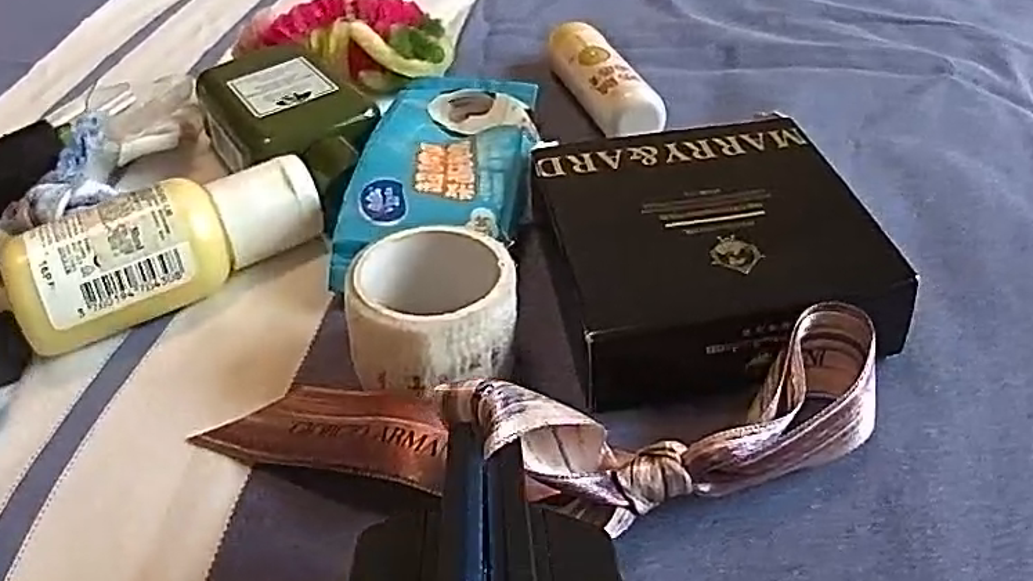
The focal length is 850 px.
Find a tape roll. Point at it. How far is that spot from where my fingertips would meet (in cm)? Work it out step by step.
Where the fingertips would meet: at (478, 479), depth ≈ 12.9 cm
Tape roll: at (439, 329), depth ≈ 15.1 cm
Ahead = object depth - fingertip depth = 15.1 - 12.9 = 2.2 cm
Right of the fingertips ≈ -0.7 cm
Down from the fingertips ≈ -2.1 cm
Distance = √(ahead² + right² + down²) = √(2.2² + (-0.7)² + (-2.1)²) = 3.1 cm
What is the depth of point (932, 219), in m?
0.206
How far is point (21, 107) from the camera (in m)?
0.313
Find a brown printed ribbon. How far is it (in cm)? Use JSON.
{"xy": [815, 399], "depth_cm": 14.8}
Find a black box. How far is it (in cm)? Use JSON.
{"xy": [692, 242], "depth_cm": 17.2}
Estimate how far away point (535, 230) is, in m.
0.208
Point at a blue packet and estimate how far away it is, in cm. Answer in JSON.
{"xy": [445, 155], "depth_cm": 21.7}
